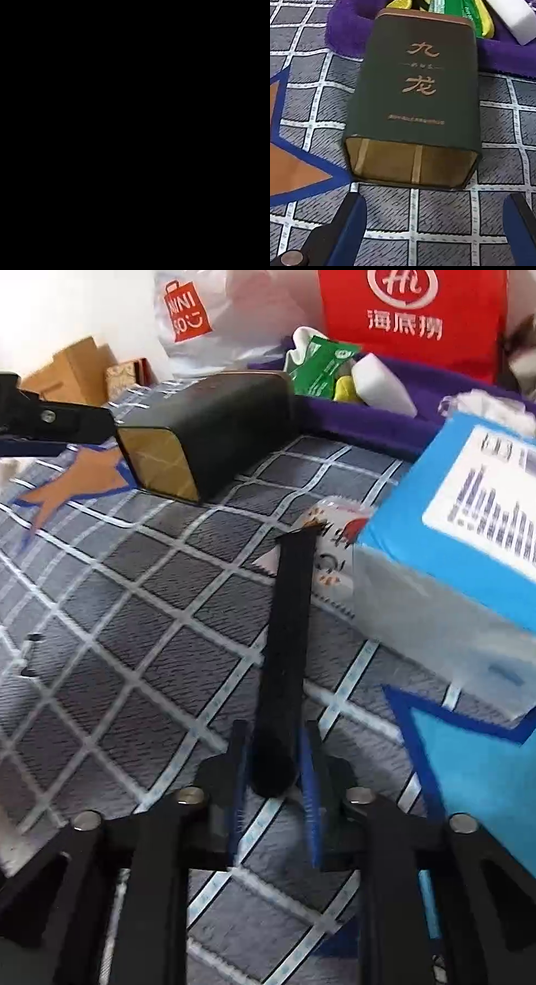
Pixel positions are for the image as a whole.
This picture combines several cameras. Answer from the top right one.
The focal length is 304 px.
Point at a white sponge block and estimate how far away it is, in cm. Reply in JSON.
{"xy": [508, 4], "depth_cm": 27.6}
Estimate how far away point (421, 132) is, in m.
0.164
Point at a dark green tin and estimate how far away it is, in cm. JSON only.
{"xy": [415, 101], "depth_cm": 17.4}
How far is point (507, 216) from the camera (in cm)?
11.1
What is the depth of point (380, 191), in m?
0.205
